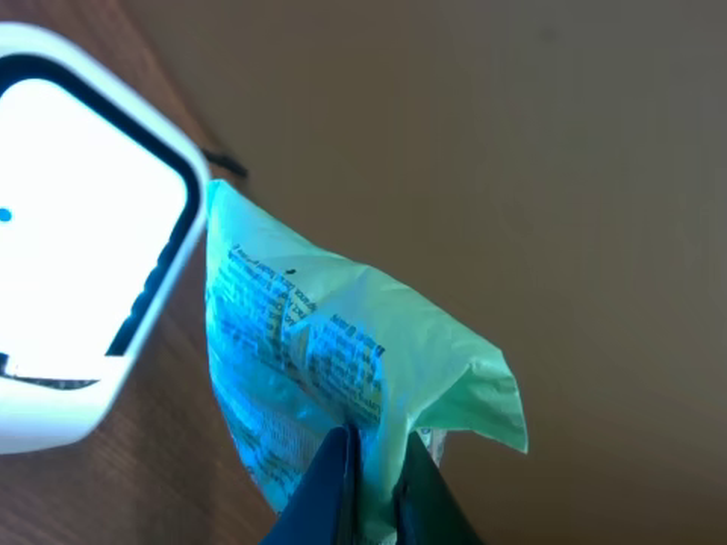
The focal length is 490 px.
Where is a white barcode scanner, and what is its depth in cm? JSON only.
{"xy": [50, 174], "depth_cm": 14.2}
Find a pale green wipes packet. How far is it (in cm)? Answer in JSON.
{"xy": [340, 350], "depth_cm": 9.1}
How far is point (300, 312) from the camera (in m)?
0.099
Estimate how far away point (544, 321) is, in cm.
33.7
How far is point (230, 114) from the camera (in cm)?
29.4
